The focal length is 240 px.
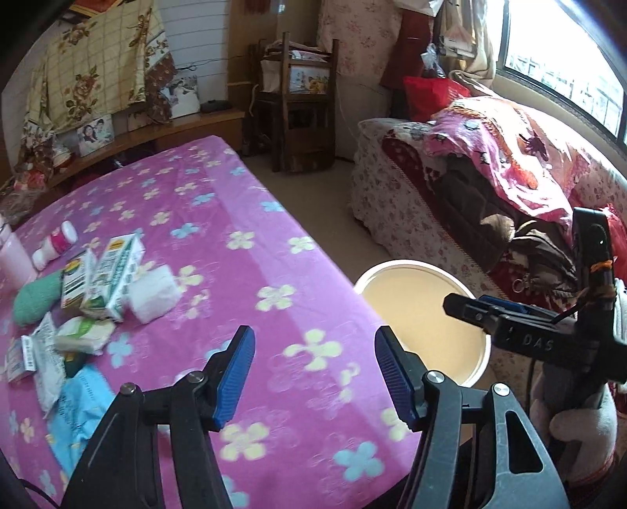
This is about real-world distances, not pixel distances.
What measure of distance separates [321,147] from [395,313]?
122.4 centimetres

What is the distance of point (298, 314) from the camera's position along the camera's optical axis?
0.244 metres

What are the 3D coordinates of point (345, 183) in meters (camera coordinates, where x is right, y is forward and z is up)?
(0.194, 1.389, 0.523)

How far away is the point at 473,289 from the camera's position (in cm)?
59.3

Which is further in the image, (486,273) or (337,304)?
(486,273)

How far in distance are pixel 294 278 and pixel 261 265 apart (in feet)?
0.146

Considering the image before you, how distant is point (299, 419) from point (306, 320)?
9.9cm

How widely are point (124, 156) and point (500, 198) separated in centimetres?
179.4

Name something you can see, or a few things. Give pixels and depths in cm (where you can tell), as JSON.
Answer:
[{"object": "white tissue wad", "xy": [153, 294], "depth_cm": 20.8}, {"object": "bucket", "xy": [392, 268], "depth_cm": 42.8}, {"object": "pink label", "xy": [55, 245]}, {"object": "blue bag", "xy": [78, 407]}]

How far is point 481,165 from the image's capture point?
0.468m

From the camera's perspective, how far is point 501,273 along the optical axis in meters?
0.480

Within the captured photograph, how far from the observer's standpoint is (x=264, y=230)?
33.2 centimetres

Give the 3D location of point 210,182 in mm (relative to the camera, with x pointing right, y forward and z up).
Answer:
(-205, 428, 173)

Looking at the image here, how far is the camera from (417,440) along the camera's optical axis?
158 mm

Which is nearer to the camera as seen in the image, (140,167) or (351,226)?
(140,167)

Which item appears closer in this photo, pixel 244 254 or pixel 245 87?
pixel 244 254

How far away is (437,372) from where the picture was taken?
0.242 ft

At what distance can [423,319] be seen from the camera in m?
0.489
